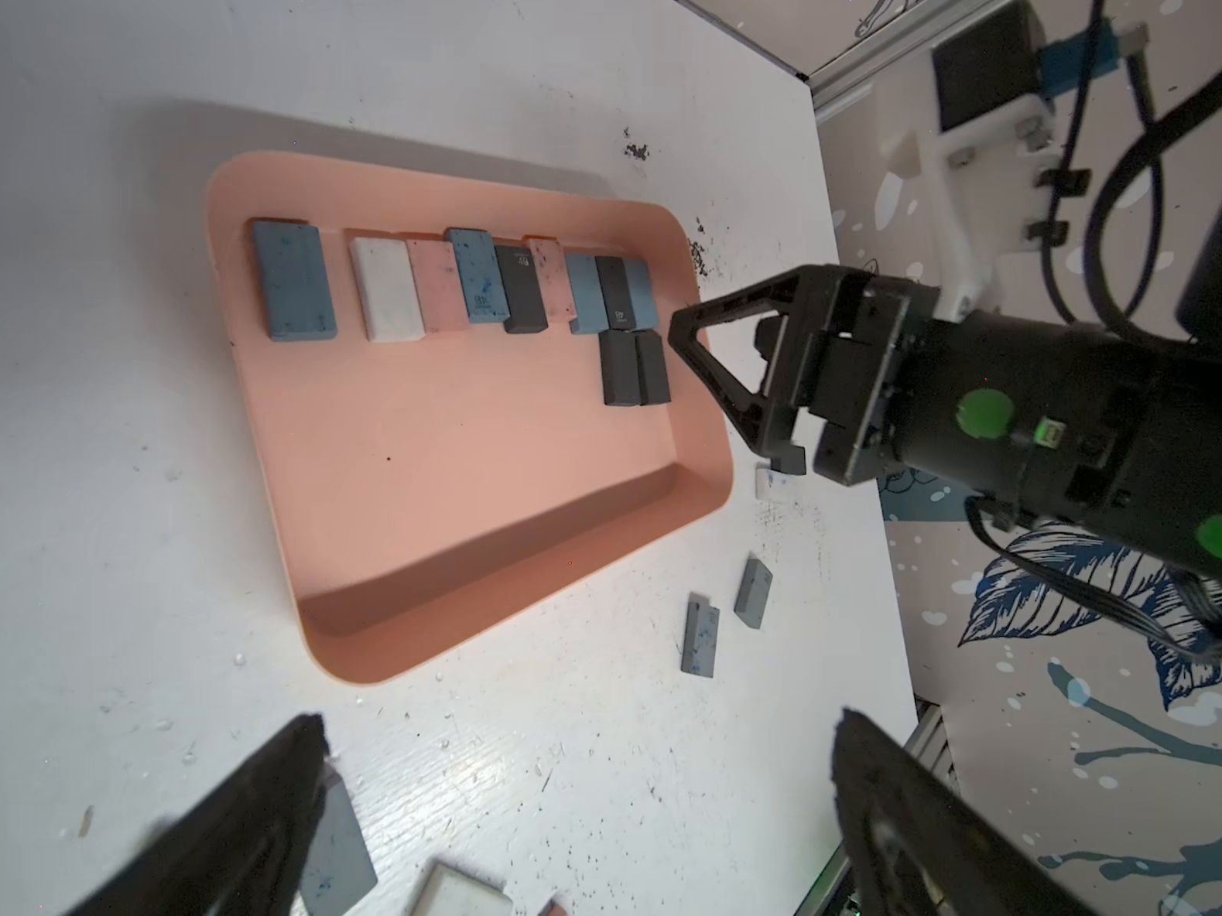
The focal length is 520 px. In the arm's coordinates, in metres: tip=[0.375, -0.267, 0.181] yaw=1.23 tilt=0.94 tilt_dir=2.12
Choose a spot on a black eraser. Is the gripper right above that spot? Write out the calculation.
Black eraser: pixel (514, 260)
Spot straight below the gripper: (327, 642)
Error right in the picture ≈ 0.079 m
Error up in the picture ≈ 0.181 m
Picture right, in the arm's axes = (cos(yaw), sin(yaw)) = (cos(1.23), sin(1.23)) = (0.334, 0.942)
Picture up, in the arm's axes = (-sin(yaw), cos(yaw)) = (-0.942, 0.334)
Move = error right × picture right + error up × picture up = 0.079 × (0.334, 0.942) + 0.181 × (-0.942, 0.334) = (-0.144, 0.135) m
New position = tip + move = (0.375, -0.267) + (-0.144, 0.135) = (0.231, -0.132) m
Length of the move = √((-0.144)² + 0.135²) = 0.197 m
Lined up (within 0.02 m)? 0.197 ≥ 0.02, so no
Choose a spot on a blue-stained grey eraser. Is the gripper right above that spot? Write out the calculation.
Blue-stained grey eraser: pixel (287, 244)
Spot straight below the gripper: (327, 642)
Error right in the picture ≈ -0.031 m
Error up in the picture ≈ 0.149 m
Picture right, in the arm's axes = (cos(yaw), sin(yaw)) = (cos(1.23), sin(1.23)) = (0.334, 0.942)
Picture up, in the arm's axes = (-sin(yaw), cos(yaw)) = (-0.942, 0.334)
Move = error right × picture right + error up × picture up = -0.031 × (0.334, 0.942) + 0.149 × (-0.942, 0.334) = (-0.151, 0.021) m
New position = tip + move = (0.375, -0.267) + (-0.151, 0.021) = (0.224, -0.246) m
Length of the move = √((-0.151)² + 0.021²) = 0.152 m
Lined up (within 0.02 m)? 0.152 ≥ 0.02, so no
